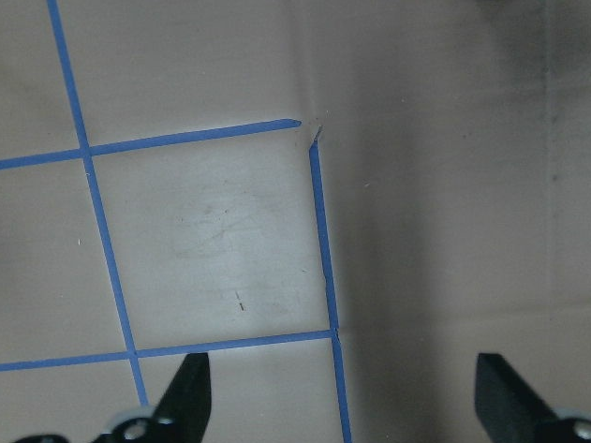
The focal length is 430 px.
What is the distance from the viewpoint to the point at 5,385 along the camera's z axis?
52.4 cm

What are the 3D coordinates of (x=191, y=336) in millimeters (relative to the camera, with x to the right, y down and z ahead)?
(-120, 134, 503)

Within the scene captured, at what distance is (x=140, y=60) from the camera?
44.2 centimetres

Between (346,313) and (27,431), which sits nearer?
(346,313)

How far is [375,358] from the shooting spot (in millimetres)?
499

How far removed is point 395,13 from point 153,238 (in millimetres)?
344

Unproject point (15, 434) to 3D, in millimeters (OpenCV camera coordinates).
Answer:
(-349, 265, 539)

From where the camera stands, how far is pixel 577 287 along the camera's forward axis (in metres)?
0.472

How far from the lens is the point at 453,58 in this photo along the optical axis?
0.429 meters

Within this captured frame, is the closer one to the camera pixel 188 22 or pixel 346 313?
pixel 188 22

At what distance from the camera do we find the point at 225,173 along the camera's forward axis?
462mm

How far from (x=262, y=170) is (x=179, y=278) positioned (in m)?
0.155

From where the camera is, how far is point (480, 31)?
423 millimetres

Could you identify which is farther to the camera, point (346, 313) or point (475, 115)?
point (346, 313)

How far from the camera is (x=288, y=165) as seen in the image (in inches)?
18.02

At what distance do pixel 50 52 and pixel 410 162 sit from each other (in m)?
0.388

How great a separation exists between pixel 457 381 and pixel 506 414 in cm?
41.9

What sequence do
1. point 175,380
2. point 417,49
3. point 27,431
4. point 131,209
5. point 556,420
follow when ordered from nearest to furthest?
point 556,420 < point 175,380 < point 417,49 < point 131,209 < point 27,431

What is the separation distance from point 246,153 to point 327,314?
20.0 centimetres

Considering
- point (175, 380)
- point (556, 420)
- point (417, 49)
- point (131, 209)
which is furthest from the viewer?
point (131, 209)

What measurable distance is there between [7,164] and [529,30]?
0.557 m

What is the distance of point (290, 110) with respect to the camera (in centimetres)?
44.6

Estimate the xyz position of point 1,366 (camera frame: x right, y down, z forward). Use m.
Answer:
(-0.352, 0.174, 0.519)
